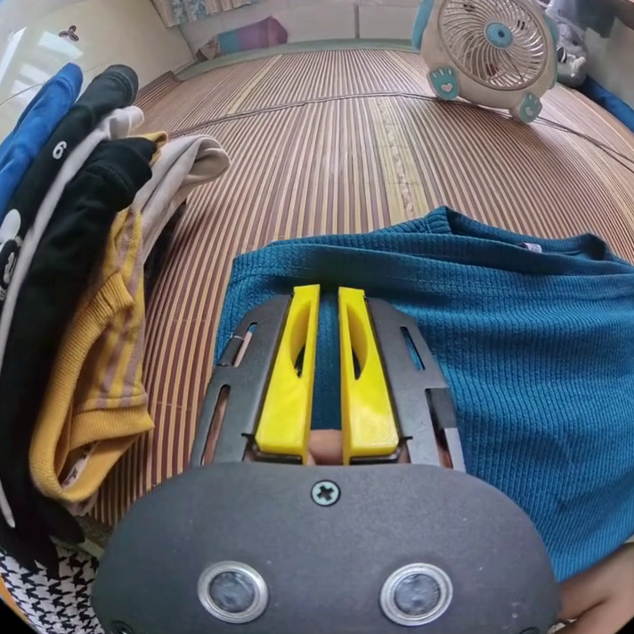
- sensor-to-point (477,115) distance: 31 cm
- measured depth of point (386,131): 29 cm
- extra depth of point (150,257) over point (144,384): 3 cm
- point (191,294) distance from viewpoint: 23 cm
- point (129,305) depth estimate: 15 cm
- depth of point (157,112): 58 cm
